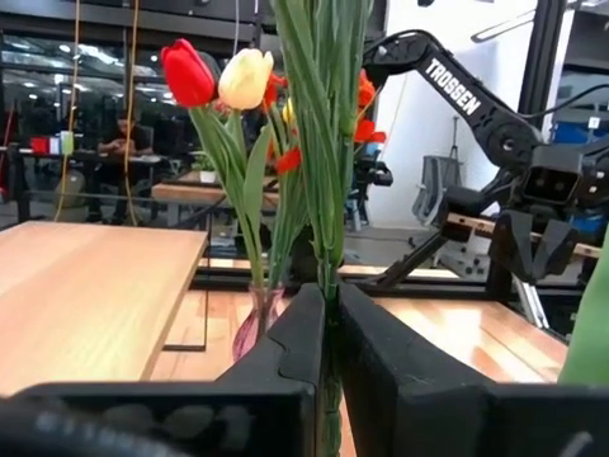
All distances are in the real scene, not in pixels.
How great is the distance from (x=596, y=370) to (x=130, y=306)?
23.6 cm

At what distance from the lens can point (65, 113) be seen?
13.580 feet

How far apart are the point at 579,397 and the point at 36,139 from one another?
14.850 ft

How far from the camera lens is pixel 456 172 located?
4711 mm

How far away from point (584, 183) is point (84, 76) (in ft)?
15.62

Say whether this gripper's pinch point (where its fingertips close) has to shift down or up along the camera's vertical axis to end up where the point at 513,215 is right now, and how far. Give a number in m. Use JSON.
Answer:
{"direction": "up", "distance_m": 0.033}

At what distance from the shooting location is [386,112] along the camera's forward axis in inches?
190.03

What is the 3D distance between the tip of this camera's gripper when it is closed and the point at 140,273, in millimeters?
244

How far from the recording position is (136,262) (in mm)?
339

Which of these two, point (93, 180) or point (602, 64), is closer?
point (93, 180)

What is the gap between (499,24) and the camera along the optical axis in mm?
4282

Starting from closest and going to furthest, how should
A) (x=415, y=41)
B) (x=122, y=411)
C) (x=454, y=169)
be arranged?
(x=122, y=411) < (x=415, y=41) < (x=454, y=169)

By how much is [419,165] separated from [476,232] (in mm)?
4667

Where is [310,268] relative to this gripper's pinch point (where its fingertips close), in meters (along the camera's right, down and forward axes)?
(0.002, 0.050, 0.608)

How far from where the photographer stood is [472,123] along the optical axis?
1.735 ft

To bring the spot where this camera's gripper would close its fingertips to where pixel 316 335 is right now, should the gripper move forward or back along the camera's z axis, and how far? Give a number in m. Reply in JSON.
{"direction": "back", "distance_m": 0.035}

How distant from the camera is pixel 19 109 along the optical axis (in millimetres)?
4074

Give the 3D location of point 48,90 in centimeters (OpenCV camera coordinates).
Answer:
(-261.1, -140.5, 411.1)

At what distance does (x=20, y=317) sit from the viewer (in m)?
0.22

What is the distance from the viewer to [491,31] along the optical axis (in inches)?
167.45

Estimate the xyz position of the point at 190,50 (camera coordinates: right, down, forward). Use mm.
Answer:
(-82, -128, 294)

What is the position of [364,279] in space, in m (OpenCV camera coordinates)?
(0.109, 0.094, 0.750)

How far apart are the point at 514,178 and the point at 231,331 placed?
0.40 m

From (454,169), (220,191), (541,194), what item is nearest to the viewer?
(541,194)

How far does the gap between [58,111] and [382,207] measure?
3692 millimetres

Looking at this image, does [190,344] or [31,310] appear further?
[190,344]

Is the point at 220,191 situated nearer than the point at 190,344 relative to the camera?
No
